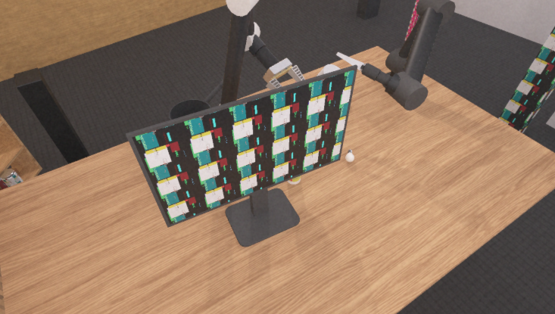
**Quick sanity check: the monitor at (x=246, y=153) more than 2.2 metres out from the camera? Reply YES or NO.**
NO

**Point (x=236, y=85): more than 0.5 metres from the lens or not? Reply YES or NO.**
YES

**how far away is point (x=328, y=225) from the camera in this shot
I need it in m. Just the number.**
1.15

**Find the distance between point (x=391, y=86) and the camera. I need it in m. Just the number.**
1.30

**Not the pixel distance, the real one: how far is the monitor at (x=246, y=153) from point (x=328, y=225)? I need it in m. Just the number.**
0.42

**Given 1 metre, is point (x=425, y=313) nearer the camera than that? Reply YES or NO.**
NO

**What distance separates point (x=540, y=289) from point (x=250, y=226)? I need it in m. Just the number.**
1.75

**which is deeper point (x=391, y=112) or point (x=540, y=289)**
point (x=540, y=289)

